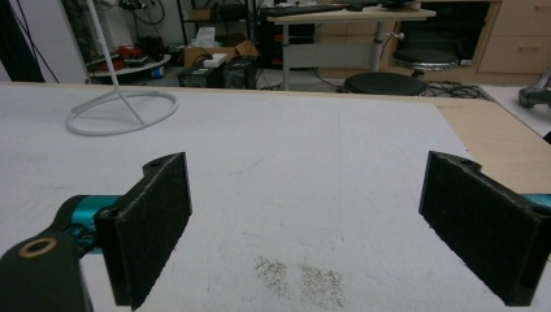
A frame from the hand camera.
Which is the more faraway one, the mat at column 293, row 156 or pixel column 79, row 217? Return JSON.

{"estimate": "mat at column 293, row 156"}

From where this photo was taken, how far away is pixel column 22, row 139 in cm? Return JSON.

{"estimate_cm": 32.1}

How far into the scene is pixel column 126, row 73, counting from the camera in cm? Return JSON.

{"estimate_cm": 263.0}

What is the range offset of pixel column 256, row 53 behind pixel column 192, row 154 in cm? Return JSON.

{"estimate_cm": 251.9}

